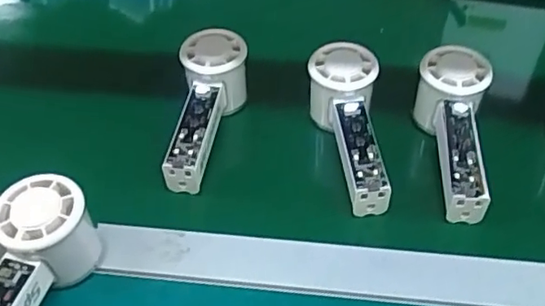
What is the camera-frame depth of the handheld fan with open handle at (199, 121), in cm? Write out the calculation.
Edges: (219, 28), (195, 194)
Actual size parallel to the image plane ~ 14.3 cm
Apparent size = sqrt((219 - 195)**2 + (194 - 28)**2) = 168 px
Focal length ~ 590 px
Depth = focal length * actual size / apparent size = 590 * 14.3 / 168 = 50.2 cm
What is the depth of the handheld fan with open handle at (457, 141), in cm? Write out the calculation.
Edges: (454, 45), (451, 223)
Actual size parallel to the image plane ~ 14.1 cm
Apparent size = sqrt((454 - 451)**2 + (223 - 45)**2) = 178 px
Depth = focal length * actual size / apparent size = 590 * 14.1 / 178 = 46.7 cm
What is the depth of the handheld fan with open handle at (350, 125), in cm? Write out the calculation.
Edges: (340, 41), (356, 216)
Actual size parallel to the image plane ~ 14.2 cm
Apparent size = sqrt((356 - 340)**2 + (216 - 41)**2) = 176 px
Depth = focal length * actual size / apparent size = 590 * 14.2 / 176 = 47.6 cm
